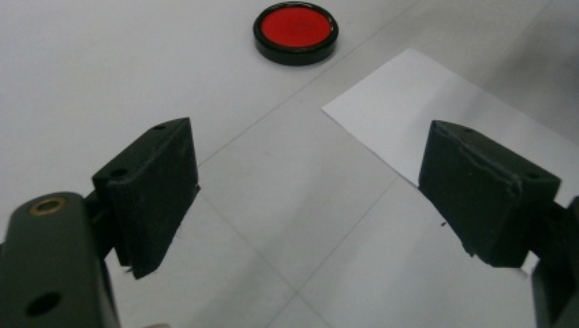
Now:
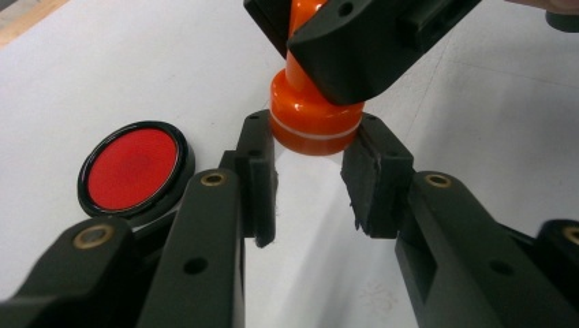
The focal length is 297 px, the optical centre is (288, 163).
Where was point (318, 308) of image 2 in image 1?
[424, 133]
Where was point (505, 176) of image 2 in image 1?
[561, 100]
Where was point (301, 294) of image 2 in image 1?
[412, 124]
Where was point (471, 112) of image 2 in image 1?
[544, 62]
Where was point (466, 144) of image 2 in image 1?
[537, 77]
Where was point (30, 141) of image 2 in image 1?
out of view
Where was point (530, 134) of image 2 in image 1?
out of view
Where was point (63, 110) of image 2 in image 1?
out of view
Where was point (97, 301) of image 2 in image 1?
on the gripper
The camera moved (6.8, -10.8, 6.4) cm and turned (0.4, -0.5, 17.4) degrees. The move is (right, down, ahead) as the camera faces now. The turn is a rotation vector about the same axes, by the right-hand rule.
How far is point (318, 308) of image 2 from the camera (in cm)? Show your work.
In image 1: (424, 133)
Lens distortion: small
Corrected for the turn = (424, 133) rotated by (-0.4, 0.5, -17.4) degrees = (412, 95)
Disparity in y = 95 - 308 = -213 px
Pixels from centre = 95 - 163 = -68 px
Depth = (focal length * move down - pixels from centre * move ahead) / disparity = (297 * (-10.8) - (-68) * 6.4) / (-213) = (-3207.6 - (-435.2)) / (-213) = -2772.4 / (-213) = 13.0 cm
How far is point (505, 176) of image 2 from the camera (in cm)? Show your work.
In image 1: (561, 100)
Lens distortion: small
Corrected for the turn = (561, 100) rotated by (-0.4, 0.5, -17.4) degrees = (534, 22)
Disparity in y = 22 - 176 = -154 px
Pixels from centre = 22 - 163 = -141 px
Depth = (focal length * move down - pixels from centre * move ahead) / disparity = (297 * (-10.8) - (-141) * 6.4) / (-154) = (-3207.6 - (-902.4)) / (-154) = -2305.2 / (-154) = 15.0 cm
